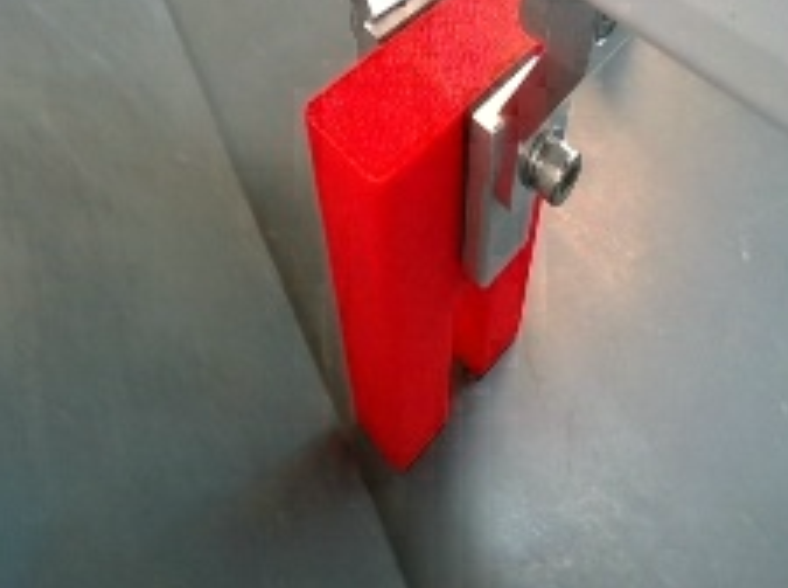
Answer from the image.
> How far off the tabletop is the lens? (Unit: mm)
about 177 mm
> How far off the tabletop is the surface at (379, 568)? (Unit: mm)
about 17 mm
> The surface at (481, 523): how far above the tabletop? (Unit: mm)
about 0 mm
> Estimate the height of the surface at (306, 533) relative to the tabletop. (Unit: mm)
about 31 mm
